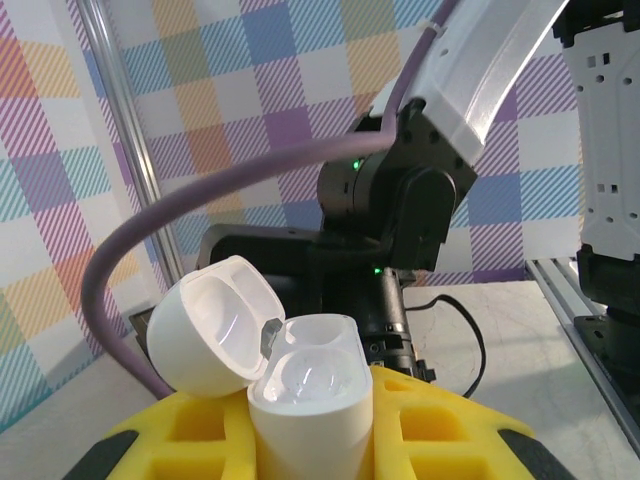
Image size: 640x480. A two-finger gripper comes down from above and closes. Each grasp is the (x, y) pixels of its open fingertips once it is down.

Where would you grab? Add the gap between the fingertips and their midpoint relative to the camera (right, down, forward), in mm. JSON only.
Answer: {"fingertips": [[455, 322], [475, 317]], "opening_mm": 31, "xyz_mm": [214, 111, 553]}

